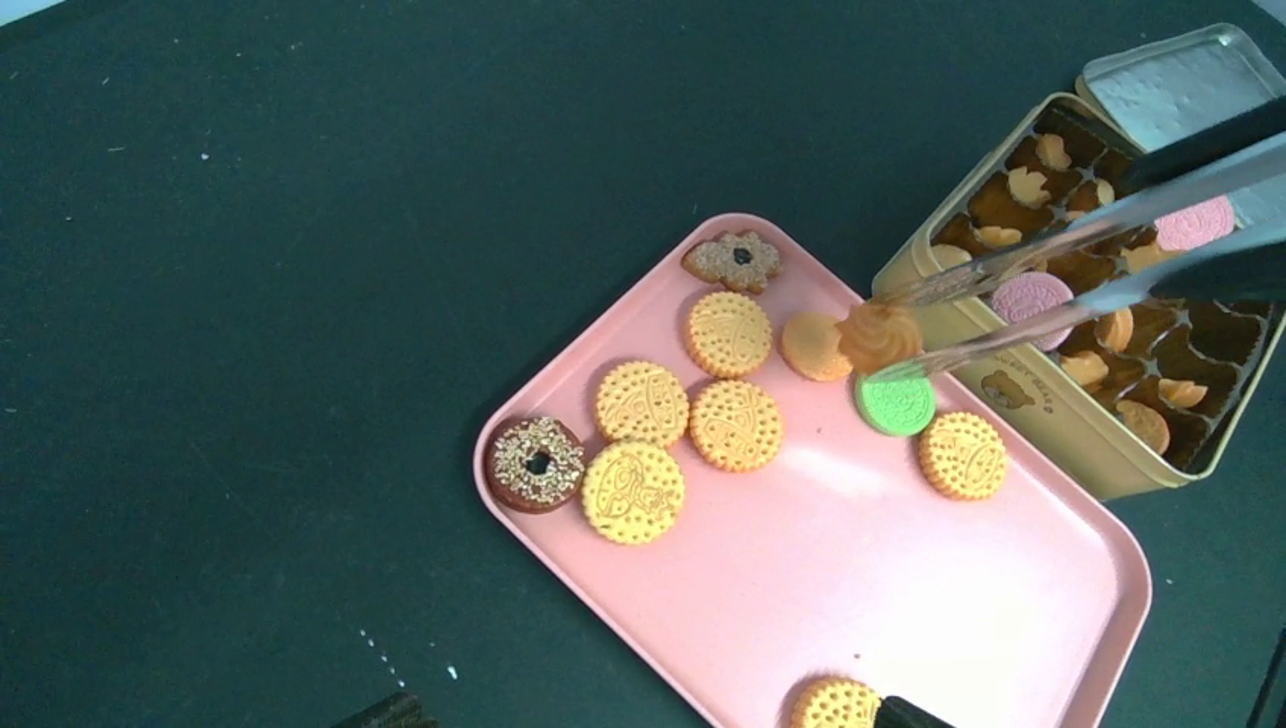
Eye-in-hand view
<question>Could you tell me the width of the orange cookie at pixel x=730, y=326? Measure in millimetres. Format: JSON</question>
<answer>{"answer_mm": 46}</answer>
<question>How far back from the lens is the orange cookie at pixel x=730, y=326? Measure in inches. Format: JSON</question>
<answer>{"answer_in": 13.6}</answer>
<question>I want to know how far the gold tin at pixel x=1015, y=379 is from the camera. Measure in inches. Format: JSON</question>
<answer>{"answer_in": 13.6}</answer>
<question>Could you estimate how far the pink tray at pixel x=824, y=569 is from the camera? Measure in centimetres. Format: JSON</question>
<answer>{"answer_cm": 31.9}</answer>
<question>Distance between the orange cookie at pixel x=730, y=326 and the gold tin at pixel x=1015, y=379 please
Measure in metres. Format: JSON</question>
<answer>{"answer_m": 0.153}</answer>
